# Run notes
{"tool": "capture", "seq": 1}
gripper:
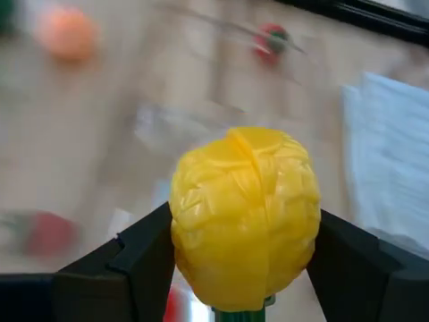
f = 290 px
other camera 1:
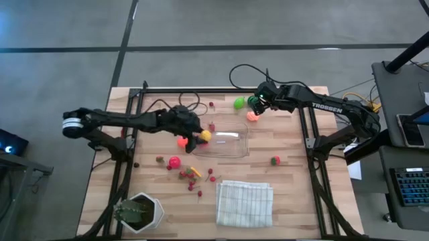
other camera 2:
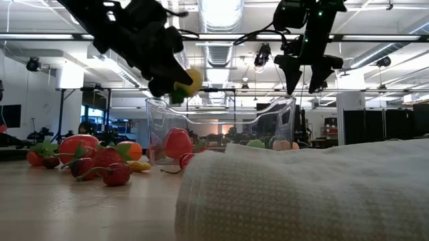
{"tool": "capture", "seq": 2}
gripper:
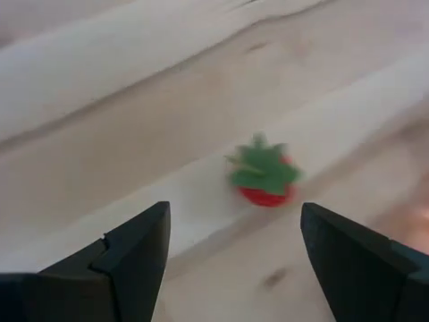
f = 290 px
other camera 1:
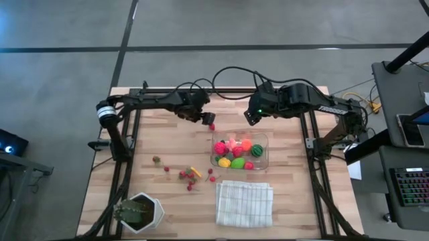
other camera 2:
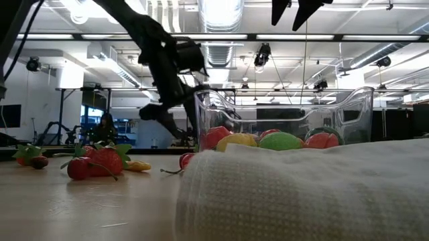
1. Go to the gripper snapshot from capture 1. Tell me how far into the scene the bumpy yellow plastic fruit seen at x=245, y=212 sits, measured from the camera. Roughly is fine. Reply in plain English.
Somewhere near 74 millimeters.
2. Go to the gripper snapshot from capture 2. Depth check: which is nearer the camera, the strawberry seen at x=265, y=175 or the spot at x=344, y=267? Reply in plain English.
The spot at x=344, y=267 is closest.
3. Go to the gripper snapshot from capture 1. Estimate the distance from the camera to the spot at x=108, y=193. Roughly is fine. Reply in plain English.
Roughly 243 millimeters from the viewpoint.
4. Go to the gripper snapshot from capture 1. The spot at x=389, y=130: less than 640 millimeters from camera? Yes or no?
yes
